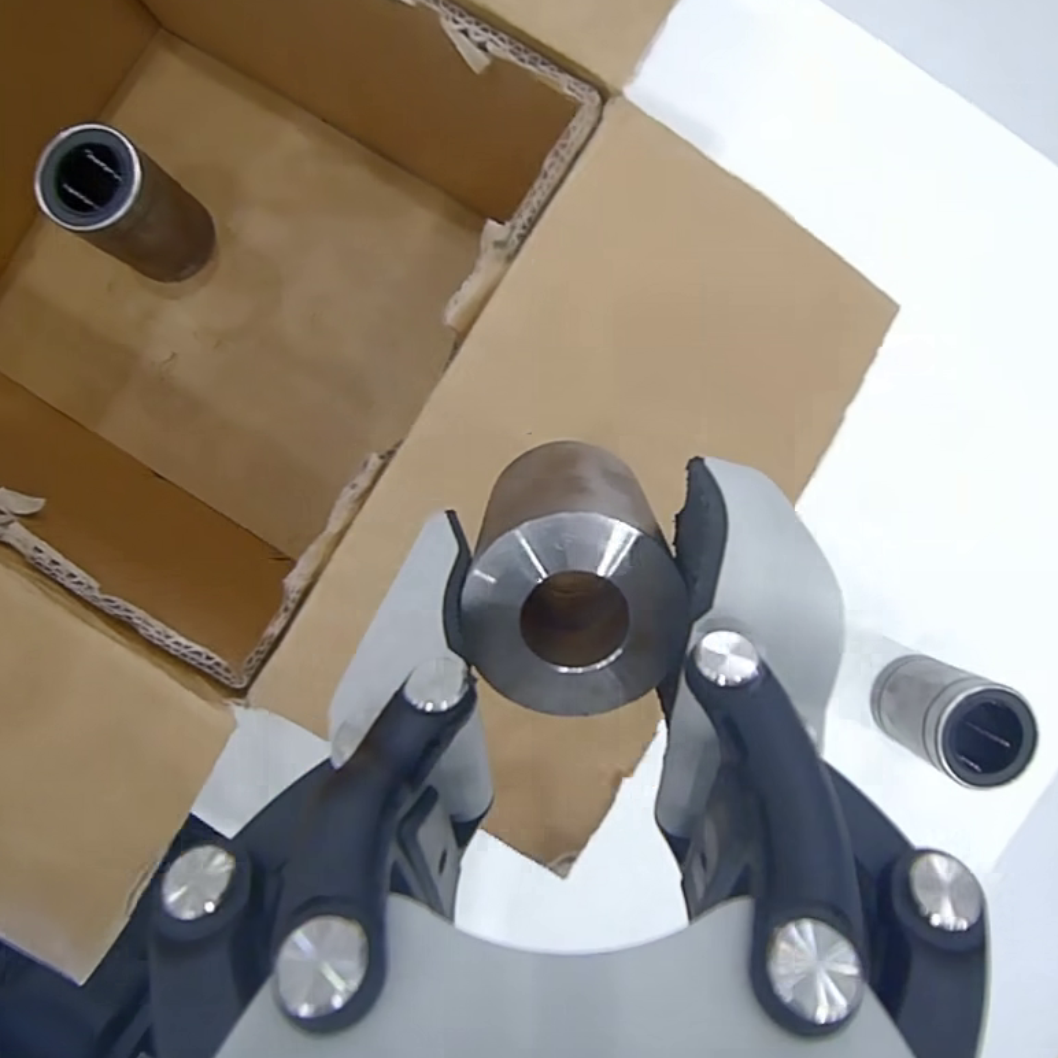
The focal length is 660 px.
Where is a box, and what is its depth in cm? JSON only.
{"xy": [62, 506], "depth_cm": 24.7}
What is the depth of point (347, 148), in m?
0.359
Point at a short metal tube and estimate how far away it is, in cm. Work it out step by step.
Pixel: (951, 717)
Edges: (876, 681), (1030, 759)
Size in the image = √((1030 - 876)² + (759 - 681)²) = 173 px
Real size ≈ 8.2 cm
Depth = focal length · real size / size in the image = 660 · 8.2 / 173 = 31.3 cm
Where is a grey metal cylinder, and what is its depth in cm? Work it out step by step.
Pixel: (99, 184)
Edges: (101, 248), (152, 161)
Size in the image = √((152 - 101)² + (248 - 161)²) = 101 px
Real size ≈ 4.8 cm
Depth = focal length · real size / size in the image = 660 · 4.8 / 101 = 31.4 cm
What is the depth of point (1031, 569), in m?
0.366
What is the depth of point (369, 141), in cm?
35.2
